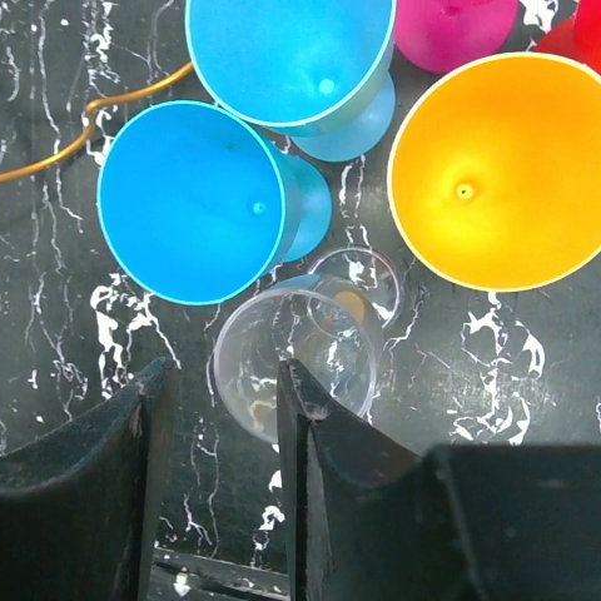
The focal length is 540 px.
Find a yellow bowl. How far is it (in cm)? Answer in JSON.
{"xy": [513, 165], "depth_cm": 26.8}
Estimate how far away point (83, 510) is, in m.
0.070
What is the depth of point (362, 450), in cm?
8.2
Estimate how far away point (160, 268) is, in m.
0.253
